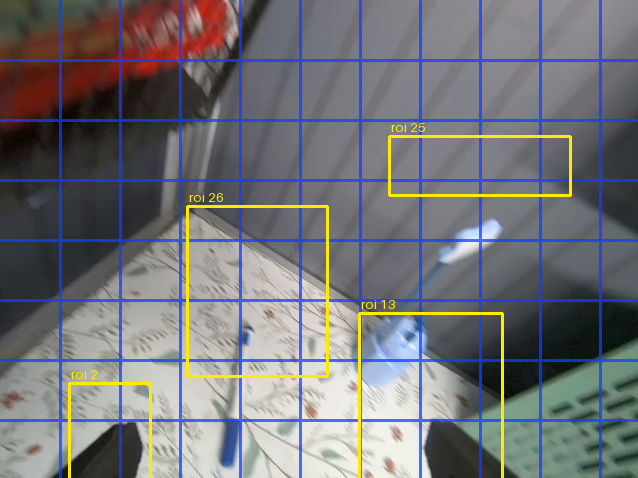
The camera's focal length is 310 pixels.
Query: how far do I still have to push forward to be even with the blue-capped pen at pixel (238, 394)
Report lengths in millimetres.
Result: 170 mm.
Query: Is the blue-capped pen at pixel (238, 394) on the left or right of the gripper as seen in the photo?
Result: Left.
